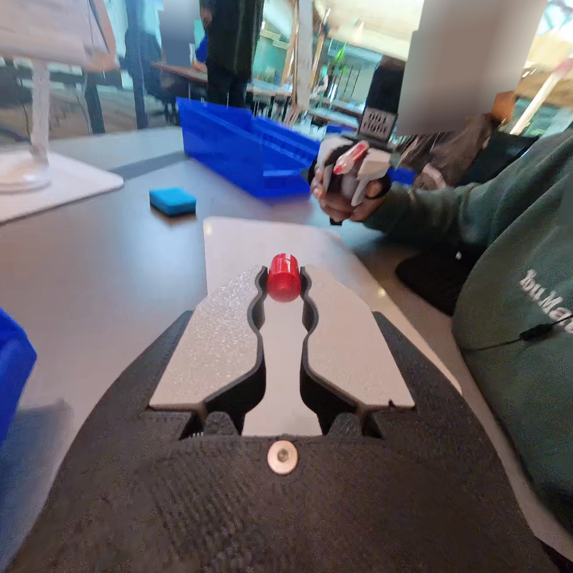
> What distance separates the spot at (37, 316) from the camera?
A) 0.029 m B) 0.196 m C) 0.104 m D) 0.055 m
B)
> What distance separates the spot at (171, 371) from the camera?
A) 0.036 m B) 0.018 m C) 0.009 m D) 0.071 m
D)
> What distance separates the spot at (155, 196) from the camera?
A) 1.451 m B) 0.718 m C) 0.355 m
C)
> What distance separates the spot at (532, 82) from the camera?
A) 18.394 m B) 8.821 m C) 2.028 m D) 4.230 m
D)
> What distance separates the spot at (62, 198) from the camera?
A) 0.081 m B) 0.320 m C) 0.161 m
B)
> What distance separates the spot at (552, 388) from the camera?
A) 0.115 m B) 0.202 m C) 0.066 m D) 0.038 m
B)
